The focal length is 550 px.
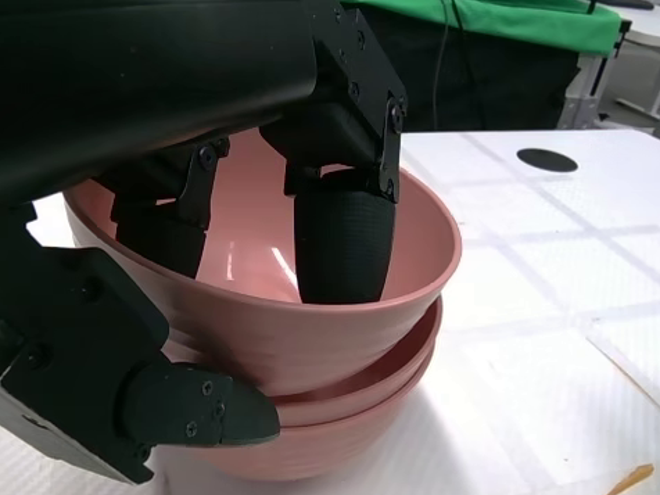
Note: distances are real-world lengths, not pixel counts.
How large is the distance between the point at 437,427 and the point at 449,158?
33.7 cm

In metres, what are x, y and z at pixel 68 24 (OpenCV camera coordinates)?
(-0.027, -0.023, 0.056)

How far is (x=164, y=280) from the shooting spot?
4.44 inches

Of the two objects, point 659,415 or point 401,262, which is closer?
point 401,262

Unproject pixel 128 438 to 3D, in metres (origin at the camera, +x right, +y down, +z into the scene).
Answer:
(-0.035, 0.033, 0.095)

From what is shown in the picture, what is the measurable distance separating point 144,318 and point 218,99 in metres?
0.041

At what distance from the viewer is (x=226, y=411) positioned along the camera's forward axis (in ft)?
0.397

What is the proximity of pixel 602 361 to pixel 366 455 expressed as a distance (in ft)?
0.496

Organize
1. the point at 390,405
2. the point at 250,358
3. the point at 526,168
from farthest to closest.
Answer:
the point at 526,168 > the point at 390,405 > the point at 250,358

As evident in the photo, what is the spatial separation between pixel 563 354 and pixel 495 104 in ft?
2.368

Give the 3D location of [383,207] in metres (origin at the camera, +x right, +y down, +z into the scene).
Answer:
(0.013, -0.010, 0.132)

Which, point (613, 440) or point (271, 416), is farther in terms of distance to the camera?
point (613, 440)

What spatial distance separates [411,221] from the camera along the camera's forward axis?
0.666 ft

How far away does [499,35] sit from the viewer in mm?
872

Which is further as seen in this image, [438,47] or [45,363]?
[438,47]

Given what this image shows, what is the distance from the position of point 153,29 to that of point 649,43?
3.863 feet

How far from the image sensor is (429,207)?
0.197 metres

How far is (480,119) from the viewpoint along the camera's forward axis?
94.1 centimetres

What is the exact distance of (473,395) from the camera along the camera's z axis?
268 millimetres

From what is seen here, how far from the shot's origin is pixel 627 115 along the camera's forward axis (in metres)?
3.210

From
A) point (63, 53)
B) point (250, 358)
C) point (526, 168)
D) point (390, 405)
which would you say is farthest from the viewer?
point (526, 168)

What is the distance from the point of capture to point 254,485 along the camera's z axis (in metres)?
0.214

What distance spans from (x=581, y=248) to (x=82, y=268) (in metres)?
0.392
